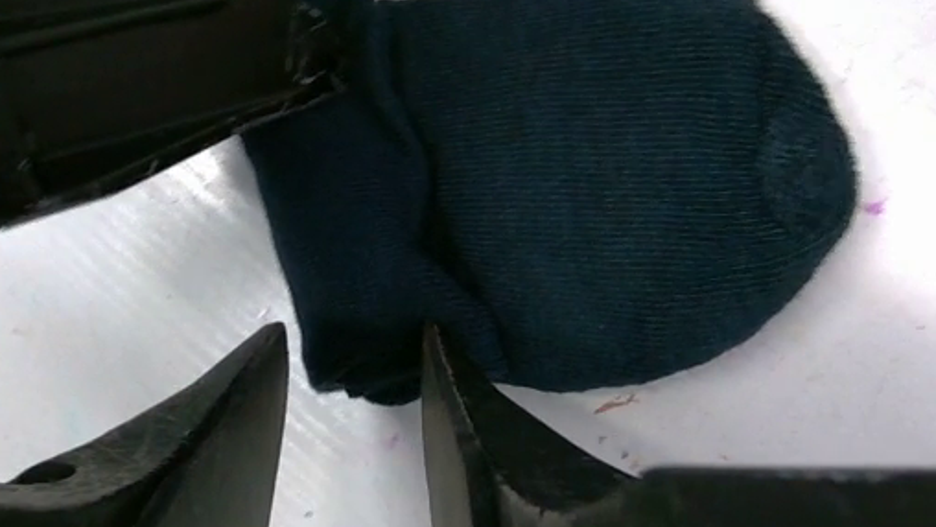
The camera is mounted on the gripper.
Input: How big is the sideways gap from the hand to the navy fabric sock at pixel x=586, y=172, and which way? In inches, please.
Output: It comes to 1.8 inches to the right.
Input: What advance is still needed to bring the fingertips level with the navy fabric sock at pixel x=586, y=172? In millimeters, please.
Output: 20 millimeters ahead.
